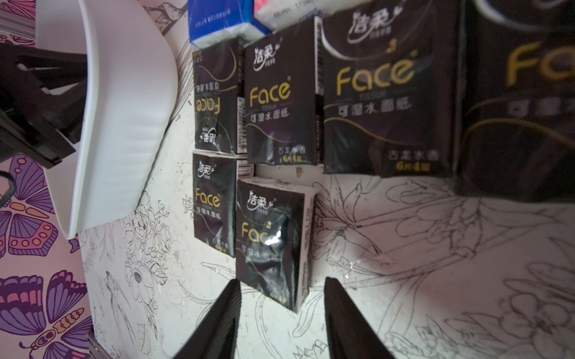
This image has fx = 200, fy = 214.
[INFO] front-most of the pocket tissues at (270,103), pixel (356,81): pixel (356,81)
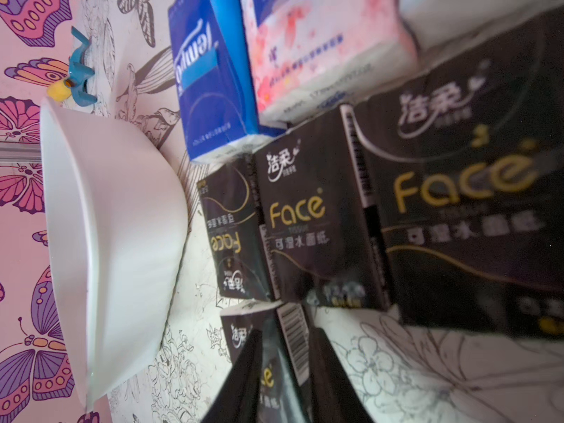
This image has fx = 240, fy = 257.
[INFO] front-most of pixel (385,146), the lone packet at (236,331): pixel (385,146)
